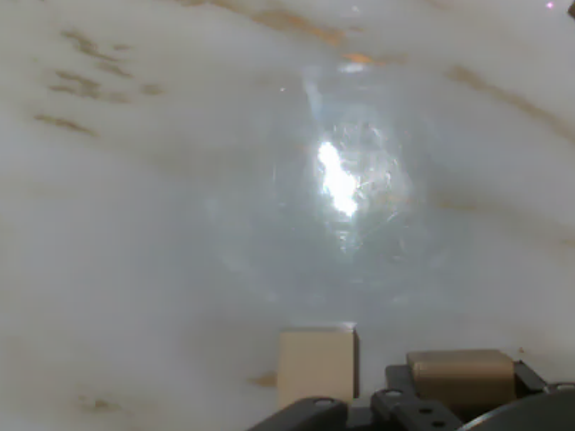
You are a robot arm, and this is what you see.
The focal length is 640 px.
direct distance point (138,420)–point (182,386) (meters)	0.023
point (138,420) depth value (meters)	0.280
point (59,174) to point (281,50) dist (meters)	0.112
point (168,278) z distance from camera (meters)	0.285
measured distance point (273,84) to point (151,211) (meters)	0.077
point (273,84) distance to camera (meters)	0.287
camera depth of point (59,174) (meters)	0.296
